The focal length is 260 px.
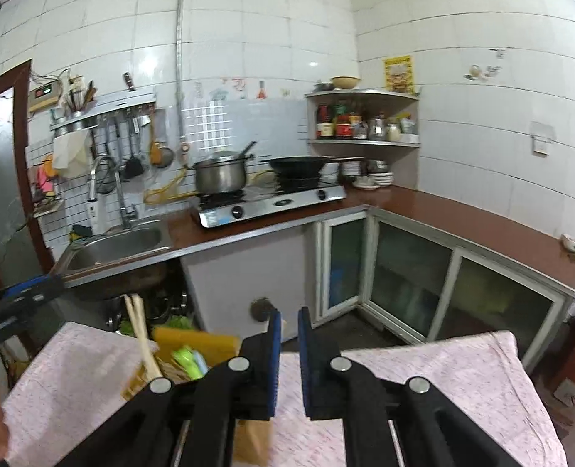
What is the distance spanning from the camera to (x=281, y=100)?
4.858 ft

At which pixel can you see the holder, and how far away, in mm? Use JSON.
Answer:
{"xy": [212, 341], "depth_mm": 250}

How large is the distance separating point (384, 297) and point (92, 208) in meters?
1.67

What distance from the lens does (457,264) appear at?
870 millimetres

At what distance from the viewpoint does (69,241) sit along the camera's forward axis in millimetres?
1040

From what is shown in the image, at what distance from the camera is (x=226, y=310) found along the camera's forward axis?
108.7 cm

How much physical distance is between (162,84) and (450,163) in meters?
1.73

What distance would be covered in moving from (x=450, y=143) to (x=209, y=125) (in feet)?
4.68

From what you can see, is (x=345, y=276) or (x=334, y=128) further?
(x=334, y=128)

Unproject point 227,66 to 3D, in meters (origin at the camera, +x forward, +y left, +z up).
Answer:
(1.241, 0.348, 0.983)

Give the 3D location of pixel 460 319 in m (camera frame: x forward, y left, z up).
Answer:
(0.907, -0.778, -0.372)

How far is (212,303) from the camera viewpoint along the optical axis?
102.8cm

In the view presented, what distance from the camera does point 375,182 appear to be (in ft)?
5.36

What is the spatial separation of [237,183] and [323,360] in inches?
42.06

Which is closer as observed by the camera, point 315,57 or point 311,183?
point 311,183

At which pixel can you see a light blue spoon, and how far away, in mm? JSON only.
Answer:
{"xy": [200, 364], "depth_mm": 242}

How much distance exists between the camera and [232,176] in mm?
1064

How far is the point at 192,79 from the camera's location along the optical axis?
3.829ft

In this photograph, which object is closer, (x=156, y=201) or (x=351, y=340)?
(x=156, y=201)
